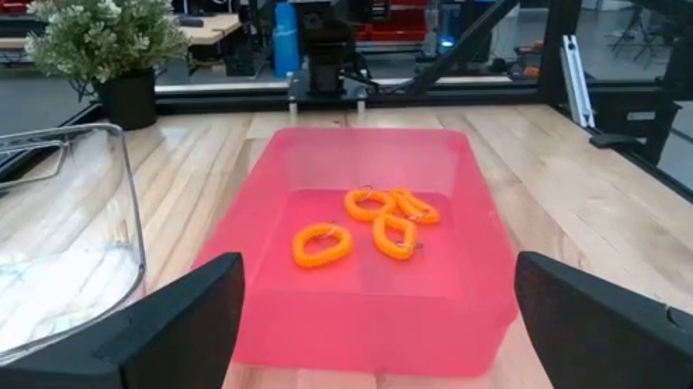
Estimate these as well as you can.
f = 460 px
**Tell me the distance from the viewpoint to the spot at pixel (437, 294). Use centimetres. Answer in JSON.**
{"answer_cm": 33.7}

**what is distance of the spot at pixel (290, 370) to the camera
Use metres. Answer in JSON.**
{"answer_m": 0.276}

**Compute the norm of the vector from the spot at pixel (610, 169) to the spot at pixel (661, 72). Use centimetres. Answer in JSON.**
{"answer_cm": 39.9}

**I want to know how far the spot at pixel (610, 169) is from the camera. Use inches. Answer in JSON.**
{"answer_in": 20.9}

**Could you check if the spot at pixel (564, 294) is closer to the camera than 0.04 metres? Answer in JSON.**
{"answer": false}

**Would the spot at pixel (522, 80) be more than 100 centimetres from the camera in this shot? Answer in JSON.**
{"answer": false}

